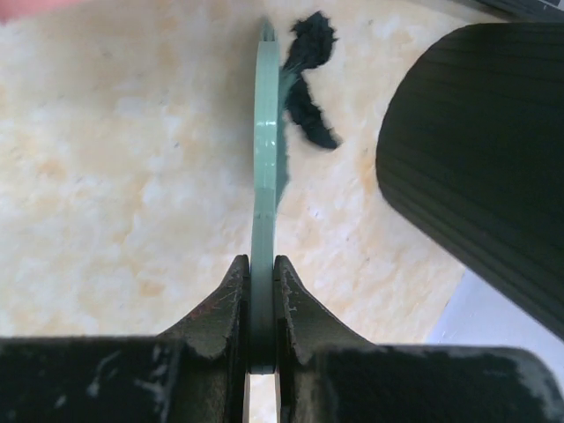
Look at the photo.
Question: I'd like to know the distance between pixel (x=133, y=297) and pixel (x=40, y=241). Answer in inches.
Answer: roughly 3.1 inches

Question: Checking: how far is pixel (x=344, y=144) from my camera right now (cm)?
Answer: That's 31.1 centimeters.

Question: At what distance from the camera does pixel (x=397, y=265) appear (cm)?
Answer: The depth is 43.4 centimeters.

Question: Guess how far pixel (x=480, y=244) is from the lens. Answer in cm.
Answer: I'd estimate 25.3 centimeters.

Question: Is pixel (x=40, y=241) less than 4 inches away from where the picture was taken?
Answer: No.

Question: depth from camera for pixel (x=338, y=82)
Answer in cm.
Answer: Maybe 28.1 centimeters.

